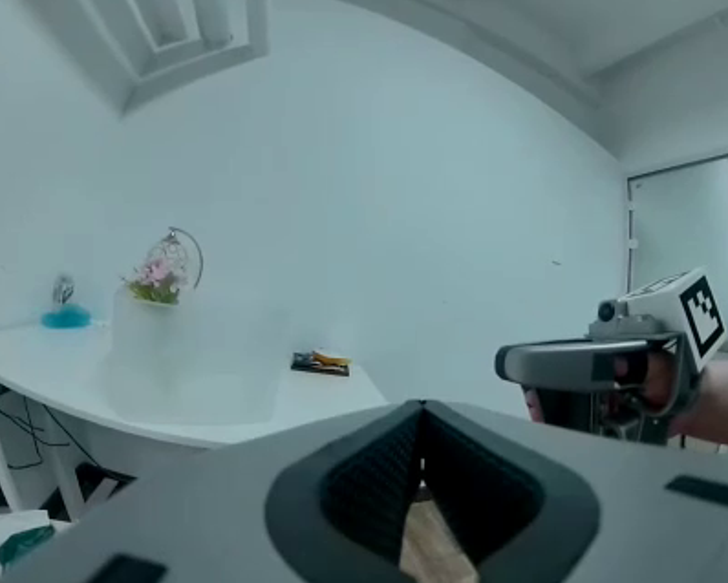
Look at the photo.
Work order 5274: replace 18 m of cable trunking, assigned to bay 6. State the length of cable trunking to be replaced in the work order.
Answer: The work order calls for 18 m of cable trunking to be replaced.
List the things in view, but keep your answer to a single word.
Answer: Grippers
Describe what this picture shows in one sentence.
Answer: A wide-angle view from a gripper shows a white table against a pale wall, with pink flowers, a blue object and a small dark and yellow item on it, and another hand-held gripper on the right.
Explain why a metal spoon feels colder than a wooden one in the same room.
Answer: Metal conducts heat away from your hand faster than wood does.
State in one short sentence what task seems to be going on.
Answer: Someone seems to be using hand-held grippers near a white table, perhaps to record a demonstration.
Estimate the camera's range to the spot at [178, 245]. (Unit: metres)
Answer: about 0.855 meters
